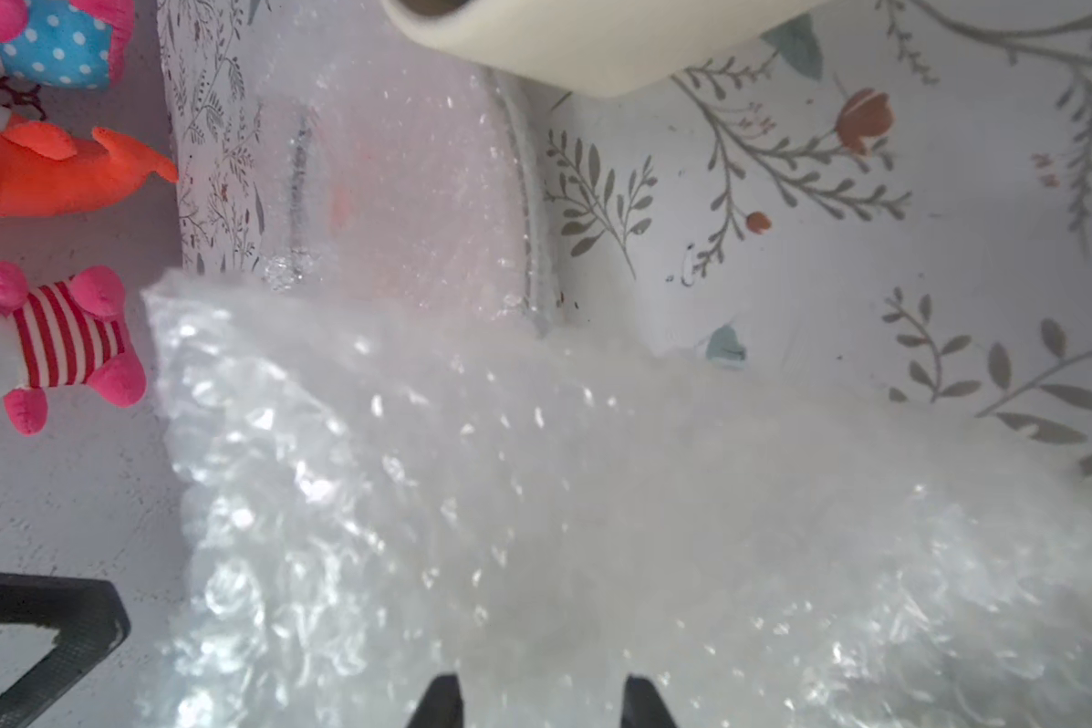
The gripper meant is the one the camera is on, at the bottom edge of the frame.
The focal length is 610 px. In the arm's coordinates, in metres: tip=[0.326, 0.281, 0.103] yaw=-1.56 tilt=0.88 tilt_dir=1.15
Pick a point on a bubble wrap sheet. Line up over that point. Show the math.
Bubble wrap sheet: pixel (915, 635)
Going straight down, the gripper lands at: (807, 550)
Offset right in the picture ~ 0.025 m
Offset up in the picture ~ -0.010 m
Picture right, in the arm's axes = (cos(yaw), sin(yaw)) = (cos(-1.56), sin(-1.56)) = (0.011, -1.000)
Picture up, in the arm's axes = (-sin(yaw), cos(yaw)) = (1.000, 0.011)
Move = offset right * picture right + offset up * picture up = 0.025 * (0.011, -1.000) + (-0.010) * (1.000, 0.011) = (-0.010, -0.025) m
New position = tip + move = (0.326, 0.281) + (-0.010, -0.025) = (0.316, 0.256) m
Distance to move = sqrt((-0.010)**2 + (-0.025)**2) = 0.027 m
Lined up already (within 0.02 m)? 0.027 >= 0.02, so no
